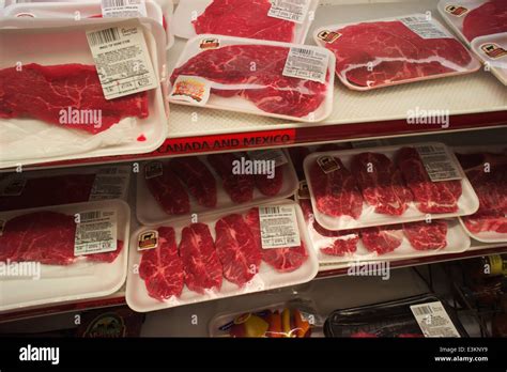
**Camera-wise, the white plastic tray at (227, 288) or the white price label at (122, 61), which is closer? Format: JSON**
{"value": "white price label"}

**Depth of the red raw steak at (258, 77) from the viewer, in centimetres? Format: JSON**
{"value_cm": 78.0}

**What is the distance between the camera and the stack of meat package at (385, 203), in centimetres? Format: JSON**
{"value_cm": 90.9}

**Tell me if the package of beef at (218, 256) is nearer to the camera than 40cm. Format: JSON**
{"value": false}

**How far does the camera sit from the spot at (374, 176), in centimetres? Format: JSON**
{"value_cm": 94.7}

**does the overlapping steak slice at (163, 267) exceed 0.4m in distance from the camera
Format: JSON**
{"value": true}

